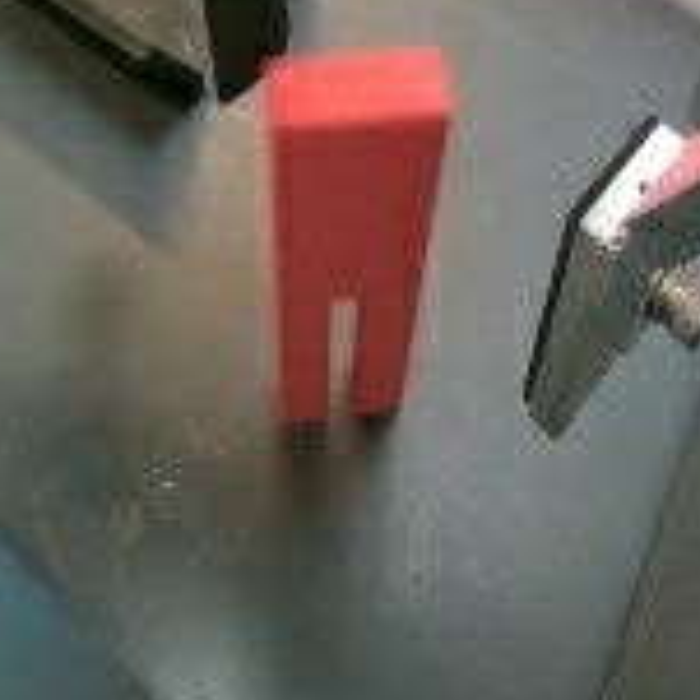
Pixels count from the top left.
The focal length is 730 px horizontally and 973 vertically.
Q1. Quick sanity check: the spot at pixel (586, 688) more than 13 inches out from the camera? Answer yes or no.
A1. no

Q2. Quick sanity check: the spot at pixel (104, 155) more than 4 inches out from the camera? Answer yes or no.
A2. yes

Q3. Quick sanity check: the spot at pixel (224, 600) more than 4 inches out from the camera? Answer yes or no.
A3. yes

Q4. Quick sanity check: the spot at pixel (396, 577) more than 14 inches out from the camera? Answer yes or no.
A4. no

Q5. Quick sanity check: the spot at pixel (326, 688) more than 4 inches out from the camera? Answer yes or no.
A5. yes

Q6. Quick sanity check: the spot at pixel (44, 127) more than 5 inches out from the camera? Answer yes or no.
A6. yes

